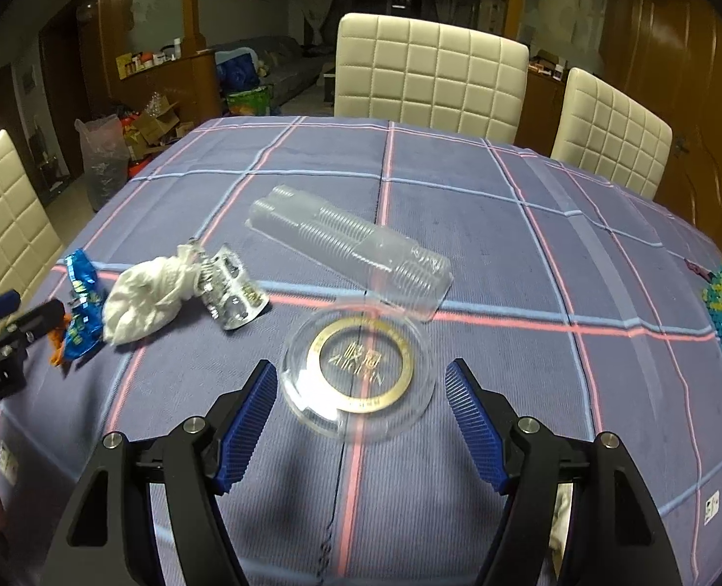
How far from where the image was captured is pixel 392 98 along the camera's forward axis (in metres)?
0.516

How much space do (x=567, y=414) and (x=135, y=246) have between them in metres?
0.370

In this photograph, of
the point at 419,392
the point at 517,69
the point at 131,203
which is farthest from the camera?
the point at 517,69

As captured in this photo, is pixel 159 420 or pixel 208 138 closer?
pixel 159 420

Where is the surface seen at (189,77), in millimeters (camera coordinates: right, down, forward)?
(-1188, -1496, 1437)

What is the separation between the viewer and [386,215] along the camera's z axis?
261 millimetres

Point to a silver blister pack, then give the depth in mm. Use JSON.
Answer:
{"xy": [232, 292], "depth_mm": 182}

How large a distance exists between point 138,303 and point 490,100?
2.174ft

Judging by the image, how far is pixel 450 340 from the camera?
18.1cm

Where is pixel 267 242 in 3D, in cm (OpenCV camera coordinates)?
(-7.4, -4.0, 23.0)

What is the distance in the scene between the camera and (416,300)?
0.189m

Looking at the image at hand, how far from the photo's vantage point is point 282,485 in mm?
122

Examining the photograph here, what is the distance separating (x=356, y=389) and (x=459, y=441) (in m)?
0.063

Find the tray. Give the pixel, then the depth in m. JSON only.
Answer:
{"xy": [351, 248], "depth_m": 0.202}

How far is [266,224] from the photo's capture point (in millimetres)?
231

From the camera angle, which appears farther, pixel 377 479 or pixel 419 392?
pixel 419 392

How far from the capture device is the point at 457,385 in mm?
106

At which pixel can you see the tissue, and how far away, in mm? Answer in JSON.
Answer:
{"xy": [145, 297], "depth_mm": 154}

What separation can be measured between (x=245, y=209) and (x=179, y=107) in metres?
2.222

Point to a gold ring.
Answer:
(361, 369)

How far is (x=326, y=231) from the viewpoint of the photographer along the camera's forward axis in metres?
0.212
